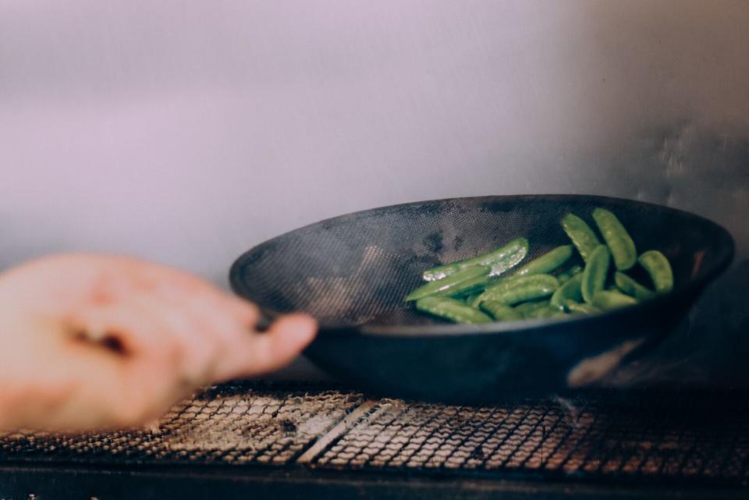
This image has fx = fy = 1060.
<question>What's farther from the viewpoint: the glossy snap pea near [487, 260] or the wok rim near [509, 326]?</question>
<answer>My answer is the glossy snap pea.</answer>
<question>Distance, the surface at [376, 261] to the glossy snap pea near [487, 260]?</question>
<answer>roughly 75 millimeters</answer>
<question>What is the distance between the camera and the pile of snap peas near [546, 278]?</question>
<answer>Approximately 658 millimeters.</answer>
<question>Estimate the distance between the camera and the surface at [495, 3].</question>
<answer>Around 746 millimeters.</answer>
